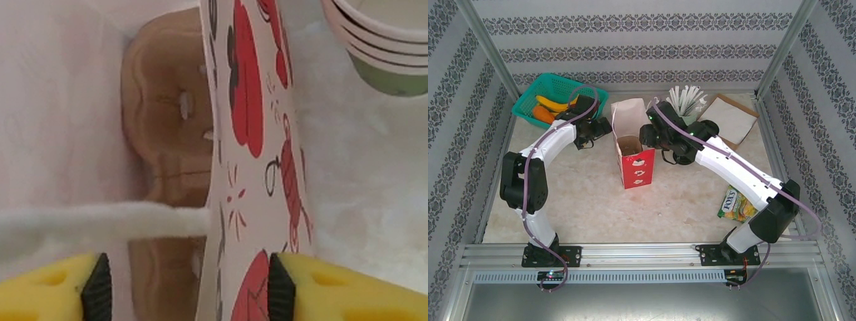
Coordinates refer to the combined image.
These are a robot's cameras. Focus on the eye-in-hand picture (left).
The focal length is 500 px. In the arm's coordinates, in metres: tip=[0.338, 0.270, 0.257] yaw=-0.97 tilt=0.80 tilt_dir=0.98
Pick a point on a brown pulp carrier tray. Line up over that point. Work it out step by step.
Brown pulp carrier tray: pixel (168, 114)
Going straight down, the gripper lands at: (323, 245)
Error right in the picture: about -0.087 m
Error up in the picture: about 0.082 m
Picture right, in the arm's axes = (cos(yaw), sin(yaw)) = (cos(-0.97), sin(-0.97)) = (0.565, -0.825)
Picture up, in the arm's axes = (-sin(yaw), cos(yaw)) = (0.825, 0.565)
Move = error right * picture right + error up * picture up = -0.087 * (0.565, -0.825) + 0.082 * (0.825, 0.565) = (0.018, 0.118) m
Goal = tip + move = (0.338, 0.270) + (0.018, 0.118) = (0.356, 0.388) m
Distance to move = sqrt(0.018^2 + 0.118^2) = 0.119 m
Lined up before moving (within 0.02 m)? 0.119 >= 0.02, so no
